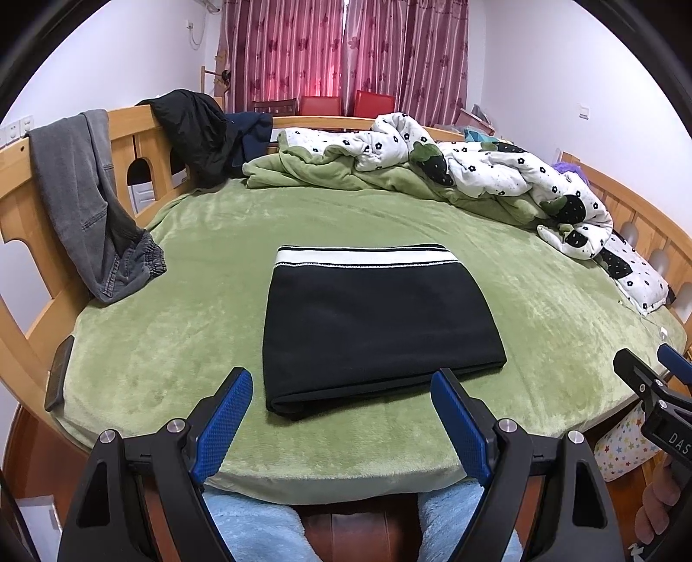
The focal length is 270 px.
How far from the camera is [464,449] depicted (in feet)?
0.254

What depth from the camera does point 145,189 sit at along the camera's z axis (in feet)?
2.173

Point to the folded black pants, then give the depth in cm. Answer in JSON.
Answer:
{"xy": [371, 324], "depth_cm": 35.7}

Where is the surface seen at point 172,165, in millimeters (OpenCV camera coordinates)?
(-641, -512, 769)

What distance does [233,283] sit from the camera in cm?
46.8

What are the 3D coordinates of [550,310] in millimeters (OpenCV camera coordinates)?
(465, 22, 460)

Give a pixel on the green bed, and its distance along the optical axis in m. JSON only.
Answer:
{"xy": [174, 328], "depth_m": 0.367}

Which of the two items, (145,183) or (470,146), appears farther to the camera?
(470,146)

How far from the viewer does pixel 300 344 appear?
32.5 centimetres

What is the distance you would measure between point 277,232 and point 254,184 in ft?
1.389

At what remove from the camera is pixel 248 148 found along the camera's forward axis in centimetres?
97.7

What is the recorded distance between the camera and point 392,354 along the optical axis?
0.312m

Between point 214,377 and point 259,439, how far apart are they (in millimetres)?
105

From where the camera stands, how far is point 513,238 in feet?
2.407

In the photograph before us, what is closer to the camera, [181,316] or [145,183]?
[181,316]

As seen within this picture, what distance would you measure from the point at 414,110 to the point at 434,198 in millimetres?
1883

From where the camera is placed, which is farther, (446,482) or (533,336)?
(533,336)

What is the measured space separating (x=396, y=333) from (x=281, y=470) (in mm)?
222

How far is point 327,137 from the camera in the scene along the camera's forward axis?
95.5 centimetres
